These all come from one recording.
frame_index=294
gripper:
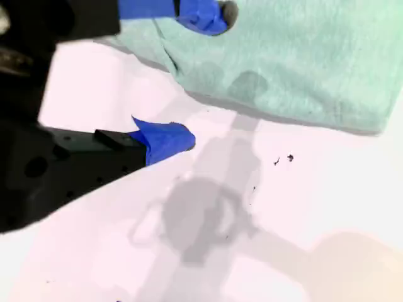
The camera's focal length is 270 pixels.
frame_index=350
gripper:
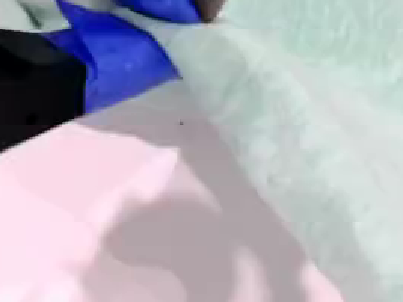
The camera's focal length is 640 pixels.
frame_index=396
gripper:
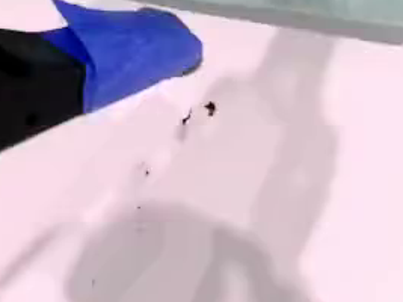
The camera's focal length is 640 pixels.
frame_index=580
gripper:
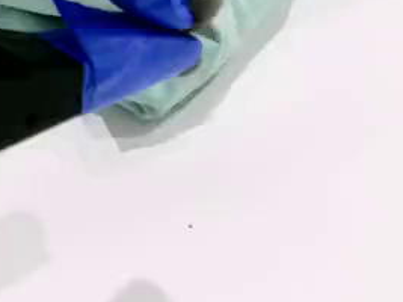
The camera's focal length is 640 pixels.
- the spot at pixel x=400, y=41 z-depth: 19 centimetres.
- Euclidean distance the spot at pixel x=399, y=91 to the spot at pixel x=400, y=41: 3 centimetres.
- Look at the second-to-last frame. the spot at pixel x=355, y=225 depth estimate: 12 centimetres.
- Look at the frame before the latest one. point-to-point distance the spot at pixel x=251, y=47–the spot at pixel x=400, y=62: 3 centimetres.
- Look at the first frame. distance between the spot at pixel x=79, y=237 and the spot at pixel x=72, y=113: 11 centimetres.
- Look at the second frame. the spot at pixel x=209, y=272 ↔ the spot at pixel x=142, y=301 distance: 2 centimetres.
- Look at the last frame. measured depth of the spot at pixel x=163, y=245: 15 centimetres.
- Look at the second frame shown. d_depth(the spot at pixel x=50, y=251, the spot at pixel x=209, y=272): 3 centimetres.
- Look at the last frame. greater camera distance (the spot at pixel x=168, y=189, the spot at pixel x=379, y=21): The spot at pixel x=379, y=21.
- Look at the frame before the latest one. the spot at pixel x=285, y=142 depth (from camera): 13 centimetres.
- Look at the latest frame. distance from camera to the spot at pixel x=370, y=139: 16 centimetres.
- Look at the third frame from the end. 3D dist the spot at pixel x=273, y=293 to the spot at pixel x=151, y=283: 3 centimetres.
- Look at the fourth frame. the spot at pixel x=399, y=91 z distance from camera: 18 centimetres.
